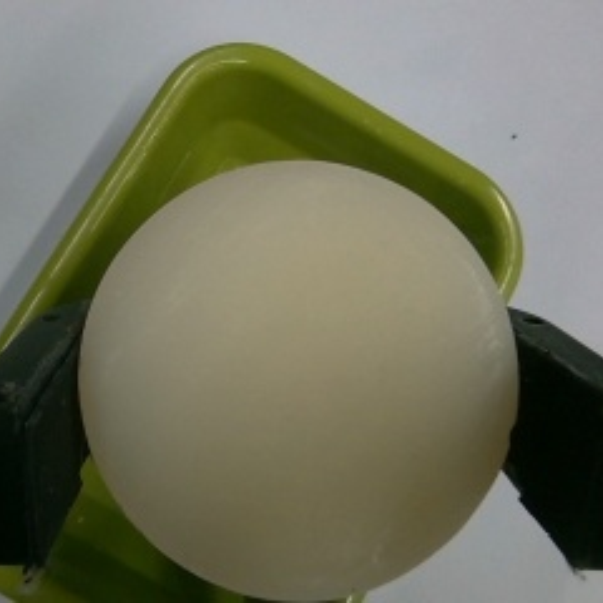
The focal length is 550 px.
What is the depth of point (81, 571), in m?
0.118
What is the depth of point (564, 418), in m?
0.075
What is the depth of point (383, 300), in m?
0.072
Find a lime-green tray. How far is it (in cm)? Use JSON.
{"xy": [244, 109], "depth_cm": 13.7}
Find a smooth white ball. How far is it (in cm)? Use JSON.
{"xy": [300, 358], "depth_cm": 7.2}
